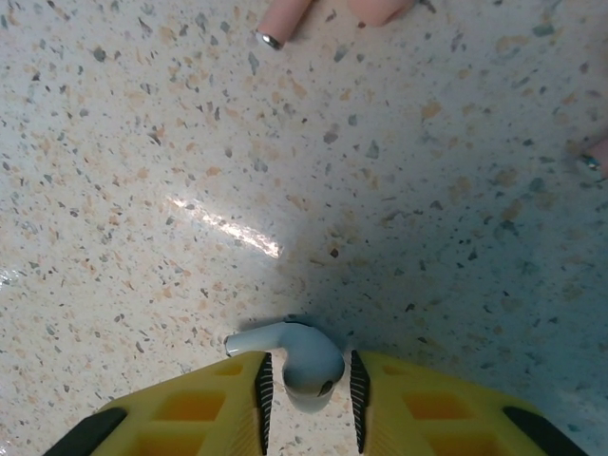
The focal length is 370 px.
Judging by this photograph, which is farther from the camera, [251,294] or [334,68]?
[251,294]

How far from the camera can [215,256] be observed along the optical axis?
3.94 inches

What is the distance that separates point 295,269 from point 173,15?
0.066 m

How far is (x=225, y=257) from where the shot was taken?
0.099m

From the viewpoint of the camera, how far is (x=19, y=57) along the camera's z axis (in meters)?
0.100

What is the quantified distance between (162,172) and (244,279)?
3.5cm

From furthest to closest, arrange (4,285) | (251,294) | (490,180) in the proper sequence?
(4,285) > (251,294) > (490,180)

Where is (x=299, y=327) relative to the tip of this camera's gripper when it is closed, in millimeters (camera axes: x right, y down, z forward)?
(-3, -10, 2)

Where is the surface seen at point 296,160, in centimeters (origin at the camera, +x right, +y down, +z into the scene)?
(-0.2, -1.6, 8.5)

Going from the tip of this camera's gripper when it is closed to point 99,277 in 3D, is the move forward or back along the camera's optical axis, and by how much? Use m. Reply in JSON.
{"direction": "forward", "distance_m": 0.023}

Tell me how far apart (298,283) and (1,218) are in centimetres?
10.4

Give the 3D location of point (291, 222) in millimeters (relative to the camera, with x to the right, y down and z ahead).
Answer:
(-3, -2, 91)

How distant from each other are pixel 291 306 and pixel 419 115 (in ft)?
0.183

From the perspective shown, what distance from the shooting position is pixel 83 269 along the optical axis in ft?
0.384

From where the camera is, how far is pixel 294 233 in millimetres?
91

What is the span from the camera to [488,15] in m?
0.066

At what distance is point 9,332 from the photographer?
14.0cm

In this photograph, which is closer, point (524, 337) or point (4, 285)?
point (524, 337)

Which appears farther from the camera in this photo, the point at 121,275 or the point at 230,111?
the point at 121,275

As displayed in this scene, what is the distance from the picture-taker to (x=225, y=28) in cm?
8.1

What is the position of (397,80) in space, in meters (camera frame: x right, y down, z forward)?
(0.018, -0.030, 0.074)

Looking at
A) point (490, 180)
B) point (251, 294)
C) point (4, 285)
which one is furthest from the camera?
point (4, 285)

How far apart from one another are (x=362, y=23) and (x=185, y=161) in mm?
52

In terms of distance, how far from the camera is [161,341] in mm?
116

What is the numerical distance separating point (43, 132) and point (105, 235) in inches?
1.32

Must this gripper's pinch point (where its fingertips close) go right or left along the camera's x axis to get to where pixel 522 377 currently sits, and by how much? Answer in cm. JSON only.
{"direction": "right", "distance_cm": 4.9}

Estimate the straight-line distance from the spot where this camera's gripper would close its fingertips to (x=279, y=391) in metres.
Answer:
0.021
